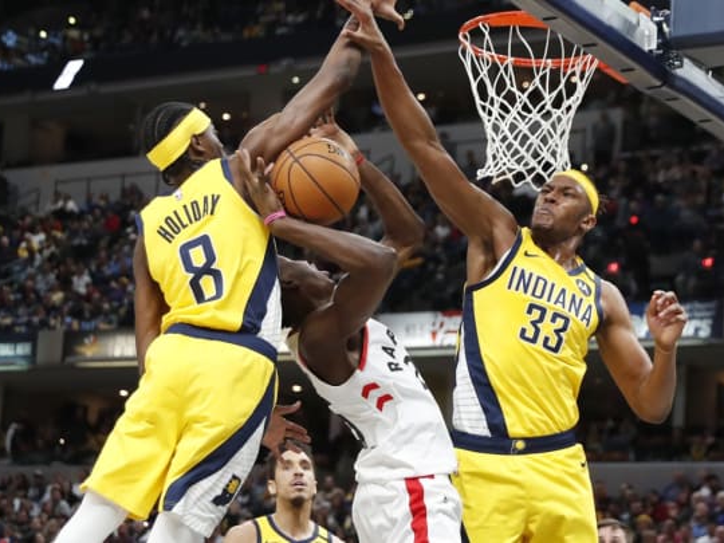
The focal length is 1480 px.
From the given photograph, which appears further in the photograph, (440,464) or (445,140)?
(445,140)

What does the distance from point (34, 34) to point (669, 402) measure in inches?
1111

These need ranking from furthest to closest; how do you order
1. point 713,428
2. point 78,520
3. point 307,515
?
point 713,428 > point 307,515 > point 78,520

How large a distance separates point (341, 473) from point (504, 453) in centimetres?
1540

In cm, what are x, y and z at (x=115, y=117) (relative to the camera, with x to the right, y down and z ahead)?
(-526, -330, 3170)

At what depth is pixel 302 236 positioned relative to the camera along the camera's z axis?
4.78 metres

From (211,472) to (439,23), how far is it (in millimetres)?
21174

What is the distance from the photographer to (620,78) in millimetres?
6716

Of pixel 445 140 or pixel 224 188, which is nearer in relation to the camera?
pixel 224 188

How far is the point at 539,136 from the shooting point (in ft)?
25.1

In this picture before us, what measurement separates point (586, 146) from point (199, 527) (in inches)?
761

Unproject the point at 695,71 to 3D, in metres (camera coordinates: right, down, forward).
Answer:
(1.51, -0.90, 6.70)

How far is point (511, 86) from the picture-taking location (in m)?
8.24

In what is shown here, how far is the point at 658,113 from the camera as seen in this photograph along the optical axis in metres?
23.0

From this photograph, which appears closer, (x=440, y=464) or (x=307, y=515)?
(x=440, y=464)

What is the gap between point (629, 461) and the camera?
18.3 metres

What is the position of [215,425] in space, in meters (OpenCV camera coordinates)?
(-0.45, 0.47, 4.51)

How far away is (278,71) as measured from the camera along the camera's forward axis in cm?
2684

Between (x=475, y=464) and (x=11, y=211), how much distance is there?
81.0 feet

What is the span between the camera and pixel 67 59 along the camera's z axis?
2985cm

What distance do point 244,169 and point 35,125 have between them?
28465mm

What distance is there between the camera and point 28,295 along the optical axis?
2548 centimetres

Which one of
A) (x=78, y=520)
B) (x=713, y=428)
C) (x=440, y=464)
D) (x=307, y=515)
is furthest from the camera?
(x=713, y=428)
